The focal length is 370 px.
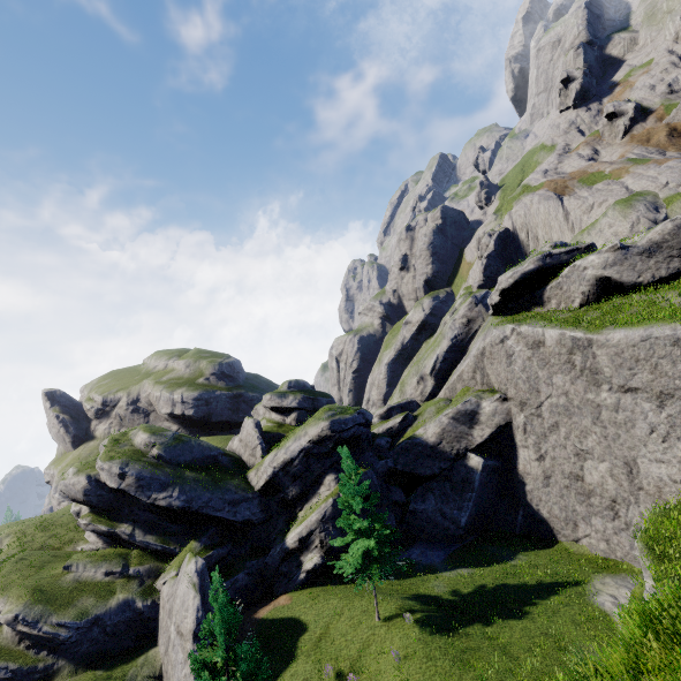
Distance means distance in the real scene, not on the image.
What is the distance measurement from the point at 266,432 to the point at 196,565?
15093 millimetres

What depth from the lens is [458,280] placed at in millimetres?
72417

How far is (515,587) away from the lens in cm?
2472

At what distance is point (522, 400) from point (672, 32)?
273ft

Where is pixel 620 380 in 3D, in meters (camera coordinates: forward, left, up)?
(23.18, -17.47, -2.53)

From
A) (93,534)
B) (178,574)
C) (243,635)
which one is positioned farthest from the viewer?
(93,534)

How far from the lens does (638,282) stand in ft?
93.1

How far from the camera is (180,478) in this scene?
1242 inches

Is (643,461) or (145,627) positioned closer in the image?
(643,461)

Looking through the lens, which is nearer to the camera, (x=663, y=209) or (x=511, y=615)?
(x=511, y=615)

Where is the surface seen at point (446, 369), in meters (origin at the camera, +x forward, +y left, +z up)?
(46.39, -13.28, -3.63)

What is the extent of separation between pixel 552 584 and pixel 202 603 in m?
22.7

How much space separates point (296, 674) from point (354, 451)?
14.7 metres

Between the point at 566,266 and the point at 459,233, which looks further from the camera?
the point at 459,233

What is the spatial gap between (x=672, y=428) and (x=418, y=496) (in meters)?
20.4

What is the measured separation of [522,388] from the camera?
31077 millimetres

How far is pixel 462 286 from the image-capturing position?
69427 mm

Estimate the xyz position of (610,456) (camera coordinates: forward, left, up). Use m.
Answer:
(24.50, -17.76, -7.68)

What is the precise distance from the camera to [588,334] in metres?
25.4

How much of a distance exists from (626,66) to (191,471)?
106523 millimetres

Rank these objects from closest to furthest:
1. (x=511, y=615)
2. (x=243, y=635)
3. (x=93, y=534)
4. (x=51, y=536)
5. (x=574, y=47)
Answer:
1. (x=511, y=615)
2. (x=243, y=635)
3. (x=93, y=534)
4. (x=51, y=536)
5. (x=574, y=47)

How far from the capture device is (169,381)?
60.2 m

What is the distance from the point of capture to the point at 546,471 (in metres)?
30.5
